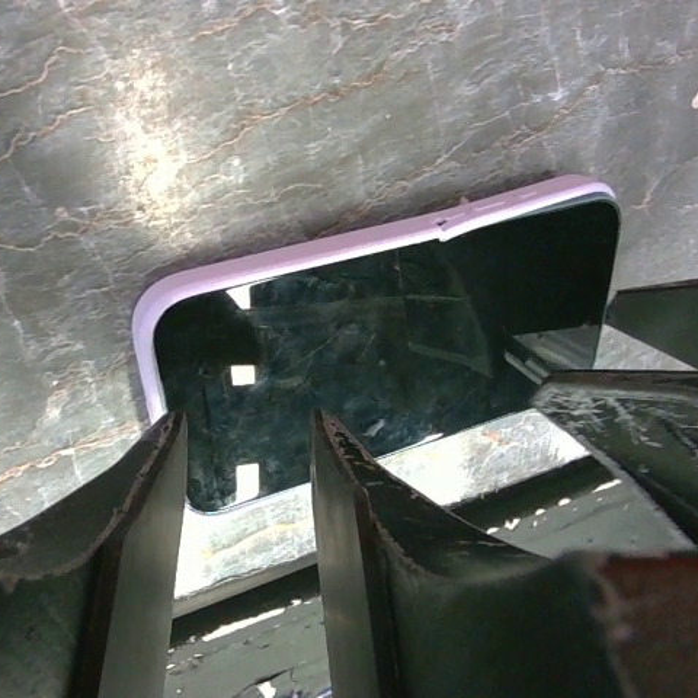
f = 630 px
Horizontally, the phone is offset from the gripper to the right.
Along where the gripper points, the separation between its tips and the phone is 4.2 cm.
